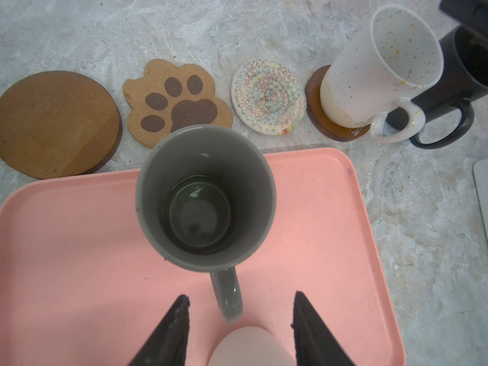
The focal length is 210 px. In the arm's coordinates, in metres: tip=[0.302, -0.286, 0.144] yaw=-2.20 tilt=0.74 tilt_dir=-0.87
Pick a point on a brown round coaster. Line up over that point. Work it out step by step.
Brown round coaster: pixel (56, 127)
Where the gripper would land: (225, 293)
Error right in the picture ≈ -0.155 m
Error up in the picture ≈ 0.132 m
Picture right, in the arm's axes = (cos(yaw), sin(yaw)) = (cos(-2.20), sin(-2.20)) = (-0.589, -0.808)
Picture up, in the arm's axes = (-sin(yaw), cos(yaw)) = (0.808, -0.589)
Move = error right × picture right + error up × picture up = -0.155 × (-0.589, -0.808) + 0.132 × (0.808, -0.589) = (0.198, 0.047) m
Goal = tip + move = (0.302, -0.286) + (0.198, 0.047) = (0.500, -0.239) m
Distance to move = √(0.198² + 0.047²) = 0.204 m
Lined up before the move (within 0.02 m)? 0.204 ≥ 0.02, so no
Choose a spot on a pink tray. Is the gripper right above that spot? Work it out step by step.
Pink tray: pixel (87, 288)
Where the gripper would land: (225, 293)
Error right in the picture ≈ -0.111 m
Error up in the picture ≈ -0.010 m, after correcting for the viewing angle (in raw pixels, the point is above the landing spot)
Picture right, in the arm's axes = (cos(yaw), sin(yaw)) = (cos(-2.20), sin(-2.20)) = (-0.589, -0.808)
Picture up, in the arm's axes = (-sin(yaw), cos(yaw)) = (0.808, -0.589)
Move = error right × picture right + error up × picture up = -0.111 × (-0.589, -0.808) + (-0.010) × (0.808, -0.589) = (0.057, 0.096) m
Goal = tip + move = (0.302, -0.286) + (0.057, 0.096) = (0.359, -0.190) m
Distance to move = √(0.057² + 0.096²) = 0.112 m
Lined up (within 0.02 m)? 0.112 ≥ 0.02, so no
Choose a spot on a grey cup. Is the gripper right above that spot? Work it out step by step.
Grey cup: pixel (231, 178)
Where the gripper would land: (225, 293)
Error right in the picture ≈ 0.008 m
Error up in the picture ≈ 0.074 m
Picture right, in the arm's axes = (cos(yaw), sin(yaw)) = (cos(-2.20), sin(-2.20)) = (-0.589, -0.808)
Picture up, in the arm's axes = (-sin(yaw), cos(yaw)) = (0.808, -0.589)
Move = error right × picture right + error up × picture up = 0.008 × (-0.589, -0.808) + 0.074 × (0.808, -0.589) = (0.055, -0.050) m
Goal = tip + move = (0.302, -0.286) + (0.055, -0.050) = (0.357, -0.336) m
Distance to move = √(0.055² + (-0.050)²) = 0.074 m
Lined up (within 0.02 m)? 0.074 ≥ 0.02, so no
